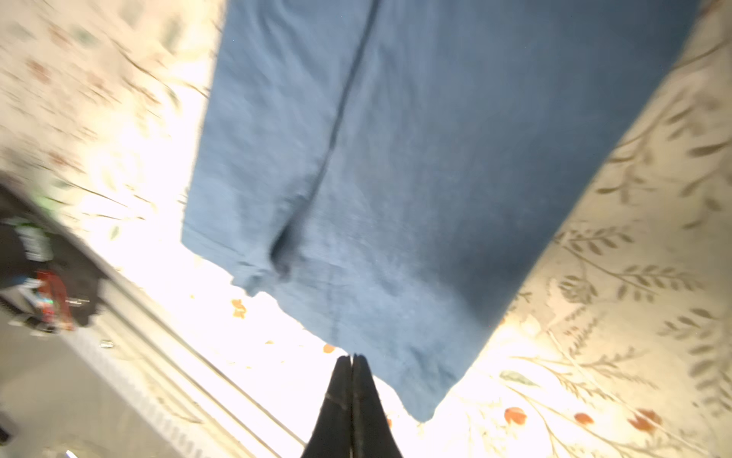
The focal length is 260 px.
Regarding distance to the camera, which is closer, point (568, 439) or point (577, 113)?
point (577, 113)

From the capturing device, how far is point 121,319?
0.26 meters

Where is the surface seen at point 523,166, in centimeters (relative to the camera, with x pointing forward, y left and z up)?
(12.7, -8.4, 2.6)

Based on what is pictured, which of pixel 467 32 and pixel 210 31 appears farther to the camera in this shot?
pixel 210 31

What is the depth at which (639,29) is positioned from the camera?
106 millimetres

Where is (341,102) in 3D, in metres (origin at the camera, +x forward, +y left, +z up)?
(0.151, 0.007, 0.066)

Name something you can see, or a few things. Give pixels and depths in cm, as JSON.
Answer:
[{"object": "blue shirt", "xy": [395, 158], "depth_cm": 14.6}]

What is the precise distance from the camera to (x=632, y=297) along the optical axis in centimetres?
12.2

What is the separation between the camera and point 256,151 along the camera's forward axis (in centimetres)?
17.5

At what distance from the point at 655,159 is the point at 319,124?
162 millimetres

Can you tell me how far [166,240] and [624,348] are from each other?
1.022ft

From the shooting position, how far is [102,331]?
0.27 m

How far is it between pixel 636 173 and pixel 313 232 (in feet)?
0.54

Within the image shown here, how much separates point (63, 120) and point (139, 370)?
0.24 meters

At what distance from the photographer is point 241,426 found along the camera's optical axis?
0.23m

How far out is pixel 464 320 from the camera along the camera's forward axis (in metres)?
0.15

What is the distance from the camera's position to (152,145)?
0.21m
